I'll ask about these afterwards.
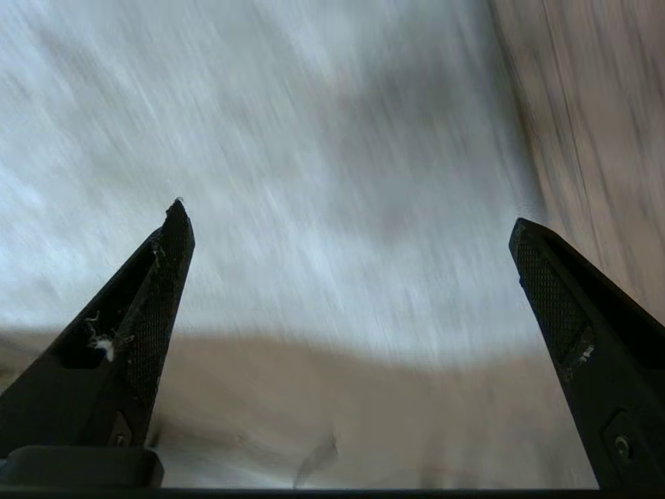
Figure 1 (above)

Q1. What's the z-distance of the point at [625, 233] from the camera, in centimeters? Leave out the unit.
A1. 21.9

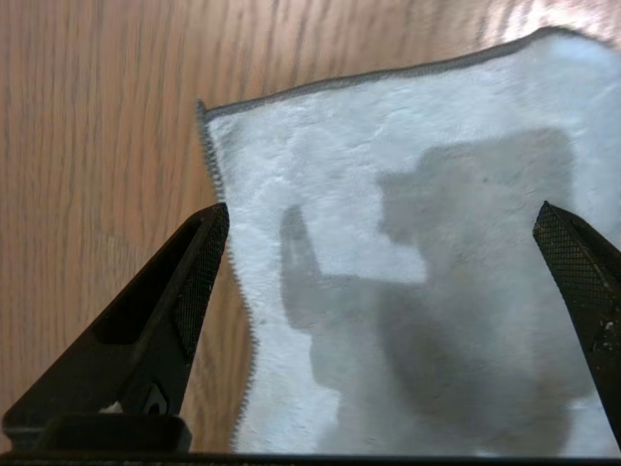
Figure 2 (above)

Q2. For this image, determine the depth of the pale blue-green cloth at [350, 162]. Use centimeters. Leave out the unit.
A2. 17.0

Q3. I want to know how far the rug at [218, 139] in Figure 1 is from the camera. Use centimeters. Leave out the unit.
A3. 20.7

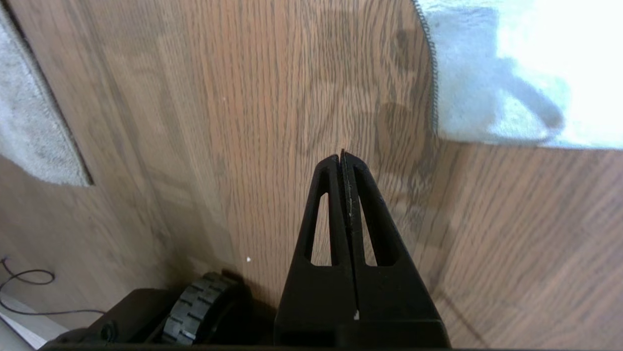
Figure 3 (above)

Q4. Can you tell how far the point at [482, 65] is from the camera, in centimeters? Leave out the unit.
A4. 20.9

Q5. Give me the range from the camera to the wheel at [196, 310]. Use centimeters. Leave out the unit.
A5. 43.6

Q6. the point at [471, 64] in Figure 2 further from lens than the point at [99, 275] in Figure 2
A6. No.

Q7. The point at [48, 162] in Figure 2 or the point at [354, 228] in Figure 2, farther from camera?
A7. point at [48, 162] in Figure 2

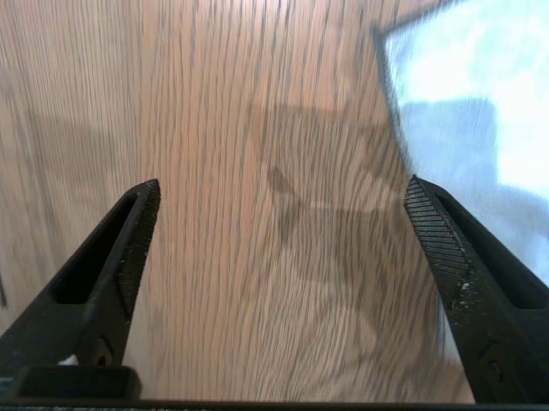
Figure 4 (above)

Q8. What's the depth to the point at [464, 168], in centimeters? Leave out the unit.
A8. 19.0

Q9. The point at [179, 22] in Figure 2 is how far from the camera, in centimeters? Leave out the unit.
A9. 19.2

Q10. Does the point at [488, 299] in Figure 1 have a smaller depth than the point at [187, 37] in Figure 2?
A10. No.

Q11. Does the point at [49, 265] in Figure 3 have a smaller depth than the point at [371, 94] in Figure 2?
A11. No.

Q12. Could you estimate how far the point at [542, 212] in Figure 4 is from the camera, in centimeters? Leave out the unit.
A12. 17.8

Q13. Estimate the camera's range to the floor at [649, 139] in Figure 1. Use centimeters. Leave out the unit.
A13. 17.5

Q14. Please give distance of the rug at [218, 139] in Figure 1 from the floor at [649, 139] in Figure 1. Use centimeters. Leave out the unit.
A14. 17.7

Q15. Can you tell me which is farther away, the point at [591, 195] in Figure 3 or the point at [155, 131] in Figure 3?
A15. point at [155, 131] in Figure 3

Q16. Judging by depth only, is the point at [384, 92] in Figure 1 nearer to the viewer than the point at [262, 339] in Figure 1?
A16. Yes.

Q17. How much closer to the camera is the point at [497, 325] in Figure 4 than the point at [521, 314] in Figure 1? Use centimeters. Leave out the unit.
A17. 19.5

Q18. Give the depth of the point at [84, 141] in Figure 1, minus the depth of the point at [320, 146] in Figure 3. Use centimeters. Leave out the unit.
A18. -7.4

